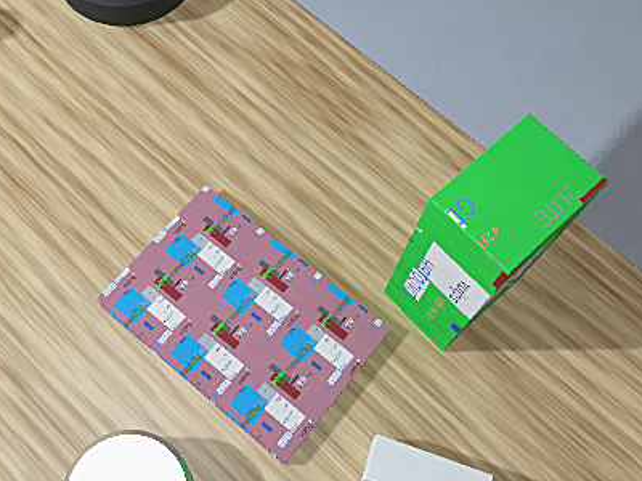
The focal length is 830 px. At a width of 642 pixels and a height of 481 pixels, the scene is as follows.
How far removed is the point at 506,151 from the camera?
488 mm

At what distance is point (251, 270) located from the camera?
61.3 cm

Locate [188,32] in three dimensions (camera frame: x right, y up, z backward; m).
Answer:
(-0.114, 0.179, -0.699)

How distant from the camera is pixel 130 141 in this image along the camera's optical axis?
655mm

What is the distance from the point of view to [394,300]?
620 millimetres

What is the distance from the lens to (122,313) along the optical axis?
592 mm

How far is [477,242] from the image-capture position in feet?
1.526

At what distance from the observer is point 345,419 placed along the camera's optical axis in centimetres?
58.9

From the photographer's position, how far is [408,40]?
5.879ft

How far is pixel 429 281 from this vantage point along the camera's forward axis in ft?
1.799

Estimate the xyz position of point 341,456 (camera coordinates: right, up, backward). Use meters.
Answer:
(0.013, -0.147, -0.580)

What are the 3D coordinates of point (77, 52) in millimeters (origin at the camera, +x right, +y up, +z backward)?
(-206, 160, -683)
